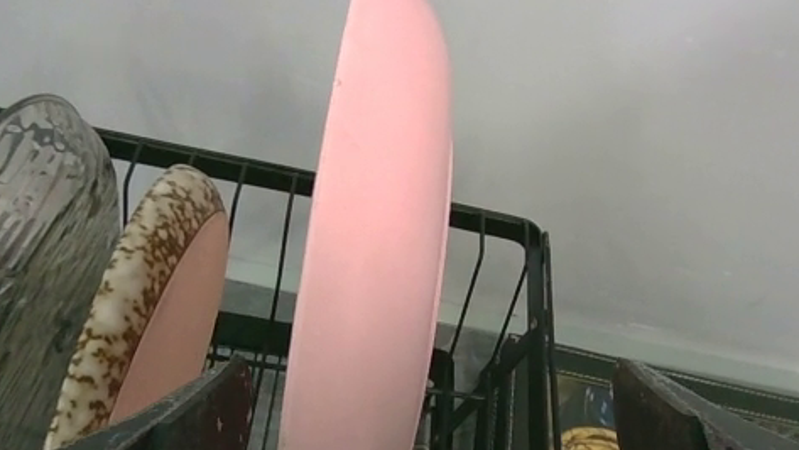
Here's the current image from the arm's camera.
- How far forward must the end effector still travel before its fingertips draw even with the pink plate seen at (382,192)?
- About 1.9 centimetres, forward only.
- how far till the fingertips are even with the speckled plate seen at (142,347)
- Still 3.0 centimetres.
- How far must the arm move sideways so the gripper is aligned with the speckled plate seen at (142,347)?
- Maybe 8.5 centimetres left.
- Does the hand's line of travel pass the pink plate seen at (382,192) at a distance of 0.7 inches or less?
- no
